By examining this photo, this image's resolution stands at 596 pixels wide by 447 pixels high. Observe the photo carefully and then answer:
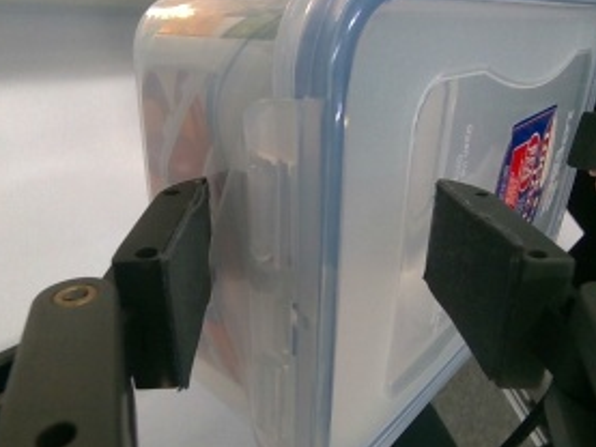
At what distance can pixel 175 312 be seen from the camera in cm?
7.8

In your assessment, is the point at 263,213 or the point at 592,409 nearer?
the point at 592,409

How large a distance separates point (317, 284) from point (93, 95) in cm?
20.6

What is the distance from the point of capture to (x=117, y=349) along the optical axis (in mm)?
61

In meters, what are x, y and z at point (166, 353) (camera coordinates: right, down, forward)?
(-0.022, 0.022, 0.078)

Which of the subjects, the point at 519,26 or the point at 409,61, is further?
the point at 519,26

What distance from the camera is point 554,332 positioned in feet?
0.25

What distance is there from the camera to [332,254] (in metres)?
0.09

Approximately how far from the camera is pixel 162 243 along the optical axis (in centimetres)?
8.0

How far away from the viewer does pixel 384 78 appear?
0.308 feet

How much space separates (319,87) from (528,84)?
12.2 cm

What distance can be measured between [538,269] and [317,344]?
44 mm

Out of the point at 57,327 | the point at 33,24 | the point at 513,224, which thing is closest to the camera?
the point at 57,327

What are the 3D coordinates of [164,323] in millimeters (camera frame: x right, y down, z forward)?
(-22, 17, 76)

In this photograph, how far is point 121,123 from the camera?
246 millimetres

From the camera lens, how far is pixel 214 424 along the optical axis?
0.660 ft

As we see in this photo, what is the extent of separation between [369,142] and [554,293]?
43 mm
